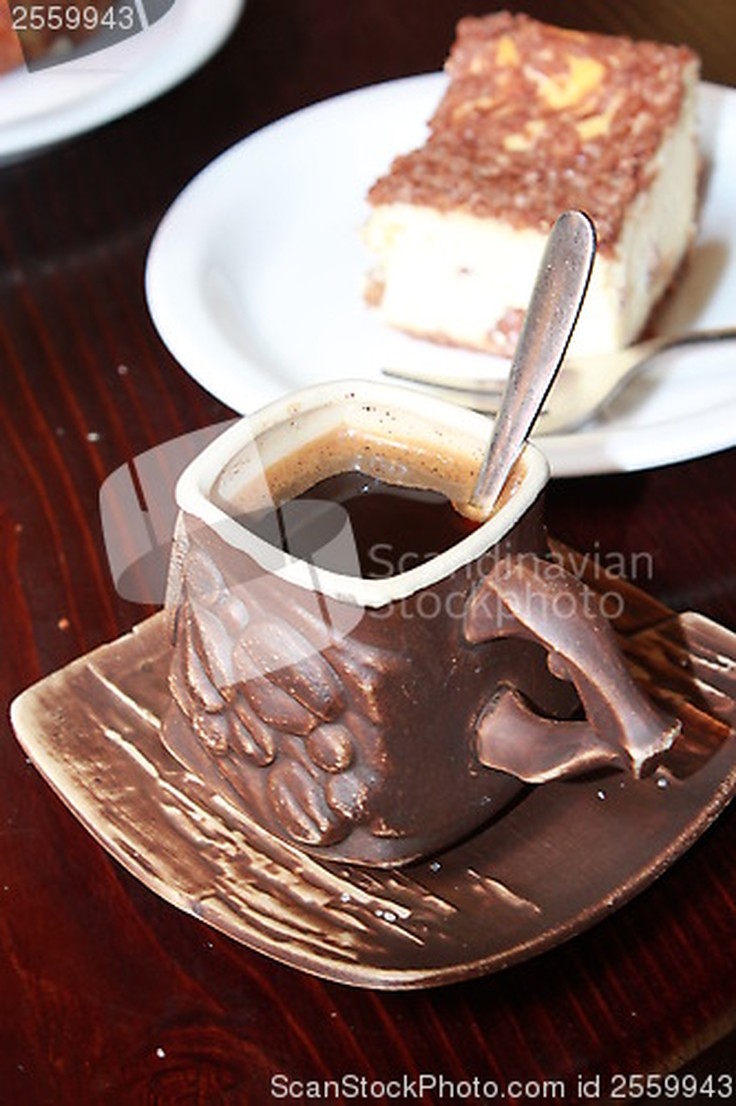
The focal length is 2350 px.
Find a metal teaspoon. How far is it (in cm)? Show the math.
Position in the image: (538, 348)
Endpoints: (482, 514), (582, 213)
Size in the image = sqrt((582 - 482)^2 + (514 - 213)^2) = 317 px
Actual size: about 5.8 cm
Distance = focal length * actual size / size in the image = 2350 * 5.8 / 317 = 43.0 cm
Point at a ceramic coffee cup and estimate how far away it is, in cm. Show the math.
Position in the image: (381, 649)
Endpoints: (182, 476), (637, 773)
Size in the image = sqrt((637 - 182)^2 + (773 - 476)^2) = 543 px
Actual size: about 9.6 cm
Distance = focal length * actual size / size in the image = 2350 * 9.6 / 543 = 41.5 cm
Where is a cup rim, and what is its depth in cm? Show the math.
Position in the image: (332, 580)
Endpoints: (177, 487), (540, 492)
Size in the image = sqrt((540 - 177)^2 + (492 - 487)^2) = 363 px
Actual size: about 6.4 cm
Distance = focal length * actual size / size in the image = 2350 * 6.4 / 363 = 41.4 cm
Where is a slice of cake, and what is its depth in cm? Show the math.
Position in the image: (538, 171)
Endpoints: (387, 321), (684, 47)
Size in the image = sqrt((684 - 387)^2 + (321 - 47)^2) = 404 px
Actual size: about 10.7 cm
Distance = focal length * actual size / size in the image = 2350 * 10.7 / 404 = 62.2 cm
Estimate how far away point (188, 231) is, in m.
0.63
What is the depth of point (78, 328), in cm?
61.4
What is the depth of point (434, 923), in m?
0.42
